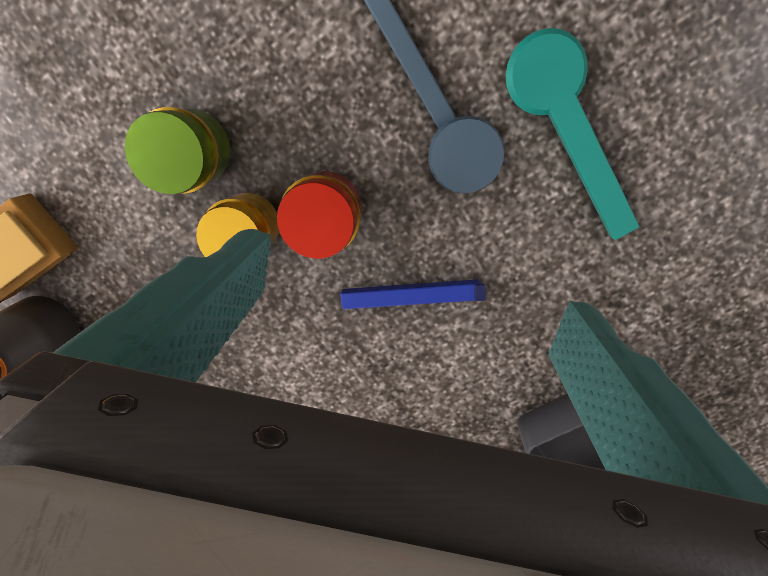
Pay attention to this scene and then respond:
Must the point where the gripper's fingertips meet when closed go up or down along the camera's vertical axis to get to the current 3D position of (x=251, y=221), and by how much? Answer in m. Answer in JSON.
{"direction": "up", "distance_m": 0.053}

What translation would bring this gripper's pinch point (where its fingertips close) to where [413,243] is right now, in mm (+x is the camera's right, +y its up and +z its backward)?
(15, 42, -248)

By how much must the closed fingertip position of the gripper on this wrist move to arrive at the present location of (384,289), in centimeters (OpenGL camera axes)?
(-1.1, 0.2, -25.4)

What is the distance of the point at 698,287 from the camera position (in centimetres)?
43.2

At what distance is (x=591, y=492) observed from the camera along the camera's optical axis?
71mm

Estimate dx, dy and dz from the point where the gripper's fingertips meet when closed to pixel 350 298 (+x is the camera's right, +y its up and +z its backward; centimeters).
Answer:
(-4.1, -0.6, -25.6)

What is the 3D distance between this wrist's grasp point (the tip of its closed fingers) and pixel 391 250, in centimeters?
25.4

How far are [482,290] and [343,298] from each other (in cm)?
12.2

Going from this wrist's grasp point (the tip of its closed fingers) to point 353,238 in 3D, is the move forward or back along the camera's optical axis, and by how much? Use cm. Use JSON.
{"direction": "forward", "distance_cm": 20.9}

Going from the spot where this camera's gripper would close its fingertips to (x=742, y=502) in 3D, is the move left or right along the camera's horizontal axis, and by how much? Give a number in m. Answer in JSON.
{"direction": "right", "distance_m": 0.044}

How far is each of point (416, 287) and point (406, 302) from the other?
0.016 metres

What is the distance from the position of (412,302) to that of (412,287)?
1.3cm

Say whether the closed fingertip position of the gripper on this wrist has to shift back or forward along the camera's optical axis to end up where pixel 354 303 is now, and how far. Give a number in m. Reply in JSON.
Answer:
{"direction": "forward", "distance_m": 0.258}

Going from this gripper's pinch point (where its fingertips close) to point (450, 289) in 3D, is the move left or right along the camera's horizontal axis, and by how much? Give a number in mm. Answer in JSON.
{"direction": "right", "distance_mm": 47}

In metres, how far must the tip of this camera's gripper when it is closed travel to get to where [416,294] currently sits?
0.252

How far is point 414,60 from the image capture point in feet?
1.221

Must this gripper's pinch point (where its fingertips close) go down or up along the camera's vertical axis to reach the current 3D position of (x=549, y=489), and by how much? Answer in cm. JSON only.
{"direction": "down", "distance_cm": 2.5}

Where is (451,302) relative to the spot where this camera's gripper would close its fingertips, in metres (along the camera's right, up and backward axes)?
(0.050, -0.010, -0.266)

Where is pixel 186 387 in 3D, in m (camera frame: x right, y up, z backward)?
(-0.029, -0.015, -0.073)

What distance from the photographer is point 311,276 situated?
45.0 centimetres
